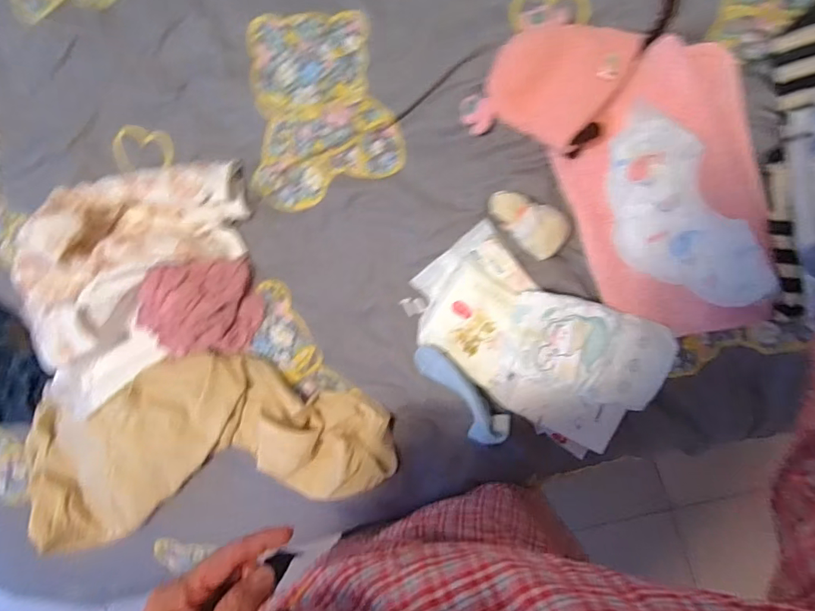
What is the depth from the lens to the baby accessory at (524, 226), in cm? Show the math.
Edge pixels: (491, 195), (565, 245)
True size across the line of sight ≈ 11.2 cm
Size in the image = √((565 - 491)² + (245 - 195)²) = 89 px
Focal length ≈ 470 px
Distance = focal length × true size / size in the image = 470 × 11.2 / 89 = 59.1 cm
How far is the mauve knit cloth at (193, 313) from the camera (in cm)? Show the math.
Edge pixels: (137, 306), (264, 306)
True size across the line of sight ≈ 17.9 cm
Size in the image = 264 - 137 = 127 px
Distance = focal length × true size / size in the image = 470 × 17.9 / 127 = 66.2 cm
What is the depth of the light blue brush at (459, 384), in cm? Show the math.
Edge pixels: (414, 353), (505, 441)
True size across the line of sight ≈ 16.6 cm
Size in the image = √((505 - 414)² + (441 - 353)²) = 127 px
Distance = focal length × true size / size in the image = 470 × 16.6 / 127 = 61.4 cm
